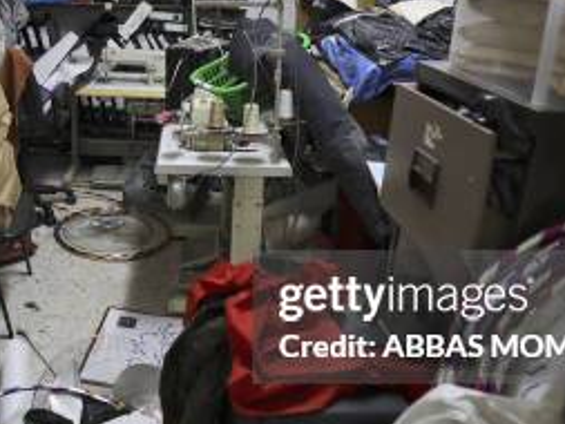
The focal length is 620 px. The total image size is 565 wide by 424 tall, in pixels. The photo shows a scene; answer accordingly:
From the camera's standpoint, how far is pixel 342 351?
1.16m

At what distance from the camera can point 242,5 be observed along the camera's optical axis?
166 inches

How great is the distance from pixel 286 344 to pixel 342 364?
0.10 metres

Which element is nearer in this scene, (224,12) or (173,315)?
(173,315)

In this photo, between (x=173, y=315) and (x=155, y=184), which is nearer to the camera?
(x=173, y=315)

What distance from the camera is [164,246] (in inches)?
120

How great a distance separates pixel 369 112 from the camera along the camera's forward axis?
277cm

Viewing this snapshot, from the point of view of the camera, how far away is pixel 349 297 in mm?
1326

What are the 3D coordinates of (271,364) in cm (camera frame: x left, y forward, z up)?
(3, 112, -26)

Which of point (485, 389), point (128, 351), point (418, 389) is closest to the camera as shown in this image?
point (485, 389)

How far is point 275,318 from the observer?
46.2 inches

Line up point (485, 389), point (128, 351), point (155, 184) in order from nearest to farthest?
point (485, 389) < point (128, 351) < point (155, 184)

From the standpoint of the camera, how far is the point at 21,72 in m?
2.77

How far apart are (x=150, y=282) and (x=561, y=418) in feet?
6.96

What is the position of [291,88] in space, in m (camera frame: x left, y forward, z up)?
(-0.02, 2.46, 0.48)

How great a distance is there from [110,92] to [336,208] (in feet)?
5.15

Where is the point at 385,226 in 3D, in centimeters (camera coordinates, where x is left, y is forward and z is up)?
(-30, 213, -4)

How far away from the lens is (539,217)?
1003 mm

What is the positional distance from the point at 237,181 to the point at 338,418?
1220 millimetres

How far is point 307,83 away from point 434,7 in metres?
0.80

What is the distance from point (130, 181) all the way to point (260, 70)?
45.6 inches

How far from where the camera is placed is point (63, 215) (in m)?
3.26

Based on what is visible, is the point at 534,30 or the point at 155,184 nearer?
the point at 534,30
